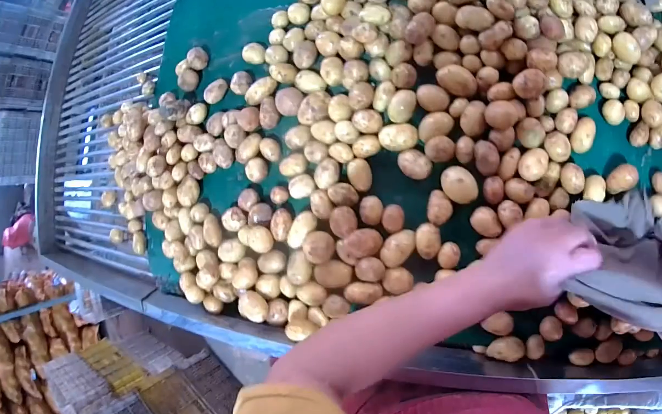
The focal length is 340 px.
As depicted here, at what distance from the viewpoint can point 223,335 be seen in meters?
0.506

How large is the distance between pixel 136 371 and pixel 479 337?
2.084m

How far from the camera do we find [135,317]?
7.476 ft

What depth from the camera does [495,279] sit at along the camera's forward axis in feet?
0.928

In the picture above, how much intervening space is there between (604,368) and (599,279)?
224mm

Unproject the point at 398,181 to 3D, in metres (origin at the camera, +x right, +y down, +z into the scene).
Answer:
(0.101, -0.038, 0.499)

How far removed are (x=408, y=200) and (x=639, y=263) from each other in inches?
14.39

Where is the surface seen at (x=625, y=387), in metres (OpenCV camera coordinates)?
(0.417, 0.265, 0.294)

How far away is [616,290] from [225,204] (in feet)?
1.975

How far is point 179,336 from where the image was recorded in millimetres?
1947

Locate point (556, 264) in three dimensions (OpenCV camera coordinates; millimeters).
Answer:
(209, 52, 261)

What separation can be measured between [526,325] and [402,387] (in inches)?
8.34

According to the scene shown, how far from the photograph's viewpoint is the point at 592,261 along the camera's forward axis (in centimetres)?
25.8

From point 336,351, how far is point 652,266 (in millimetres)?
455

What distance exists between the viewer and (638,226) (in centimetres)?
31.9

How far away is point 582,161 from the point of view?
1.248 ft

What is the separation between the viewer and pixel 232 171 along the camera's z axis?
57.6 centimetres

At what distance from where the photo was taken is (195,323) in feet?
1.714
